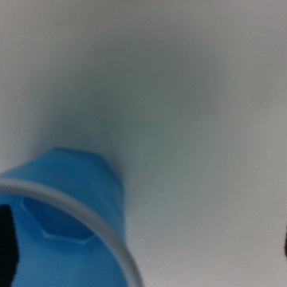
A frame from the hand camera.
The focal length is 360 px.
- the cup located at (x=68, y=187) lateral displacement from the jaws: left by 3.5 cm
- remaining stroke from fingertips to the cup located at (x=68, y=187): 3.1 cm
